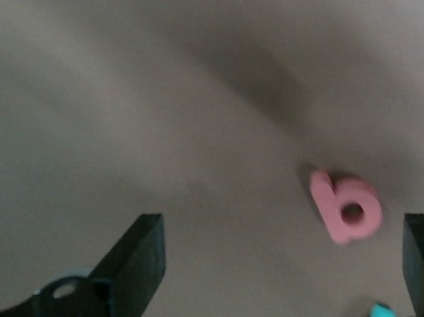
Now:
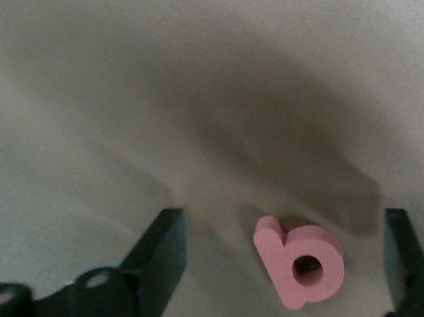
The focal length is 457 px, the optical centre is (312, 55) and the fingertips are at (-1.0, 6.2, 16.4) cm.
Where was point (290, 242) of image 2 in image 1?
[338, 191]
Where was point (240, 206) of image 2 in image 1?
[297, 160]
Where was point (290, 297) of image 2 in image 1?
[338, 235]
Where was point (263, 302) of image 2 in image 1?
[315, 237]
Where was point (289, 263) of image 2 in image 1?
[337, 208]
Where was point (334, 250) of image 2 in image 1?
[373, 198]
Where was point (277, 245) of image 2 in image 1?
[329, 194]
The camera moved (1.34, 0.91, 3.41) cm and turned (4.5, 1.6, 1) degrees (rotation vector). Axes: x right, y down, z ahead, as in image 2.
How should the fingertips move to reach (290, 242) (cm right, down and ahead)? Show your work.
Match in image 1: (338, 191)
Lens distortion: small
With the camera's turn undone = (338, 191) rotated by (-4.5, -1.6, -1) degrees = (328, 231)
Shift in x = 328 - 290 = 38 px
Pixels from centre = 328 - 312 = 16 px
Depth = (focal length * move right - pixels from centre * move ahead) / shift = (457 * 1.34 - 16 * 3.41) / 38 = (612.38 - 54.56) / 38 = 557.82 / 38 = 14.7 cm
Right of the camera = (x - centre x) * depth / focal length = (290 - 312) * 14.7 / 457 = -0.7 cm
Down from the camera = (y - centre y) * depth / focal length = (242 - 55) * 14.7 / 457 = 6.0 cm
Offset = (right, down, depth) - fingertips = (-0.7, 6.0, 14.7) - (-1.0, 6.2, 16.4) = (0.3, -0.2, -1.7) cm
Would closing now pinch that exact spot? yes
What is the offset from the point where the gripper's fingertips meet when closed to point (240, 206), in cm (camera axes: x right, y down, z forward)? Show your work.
Match in image 1: (297, 160)
Lens distortion: small
With the camera's turn undone = (297, 160) rotated by (-4.5, -1.6, -1) degrees = (286, 199)
Shift in x = 286 - 240 = 46 px
Pixels from centre = 286 - 312 = -26 px
Depth = (focal length * move right - pixels from centre * move ahead) / shift = (457 * 1.34 - (-26) * 3.41) / 46 = (612.38 - (-88.66)) / 46 = 701.04 / 46 = 15.2 cm
Right of the camera = (x - centre x) * depth / focal length = (240 - 312) * 15.2 / 457 = -2.4 cm
Down from the camera = (y - centre y) * depth / focal length = (206 - 55) * 15.2 / 457 = 5.0 cm
Offset = (right, down, depth) - fingertips = (-2.4, 5.0, 15.2) - (-1.0, 6.2, 16.4) = (-1.4, -1.2, -1.2) cm
Would closing now pinch that exact spot? maybe
